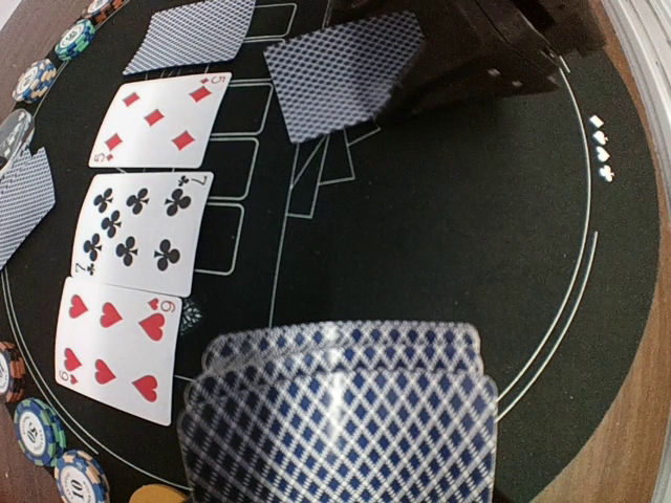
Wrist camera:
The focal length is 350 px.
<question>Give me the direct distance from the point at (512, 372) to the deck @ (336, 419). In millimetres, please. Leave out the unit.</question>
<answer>111</answer>
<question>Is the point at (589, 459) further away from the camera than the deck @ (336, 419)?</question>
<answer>yep</answer>
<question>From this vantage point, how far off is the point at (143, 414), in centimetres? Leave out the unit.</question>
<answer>14.1</answer>
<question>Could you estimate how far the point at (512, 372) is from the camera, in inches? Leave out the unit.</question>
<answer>5.2</answer>
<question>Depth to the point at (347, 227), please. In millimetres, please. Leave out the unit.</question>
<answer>150</answer>
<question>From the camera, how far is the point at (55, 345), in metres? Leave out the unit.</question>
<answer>0.152</answer>
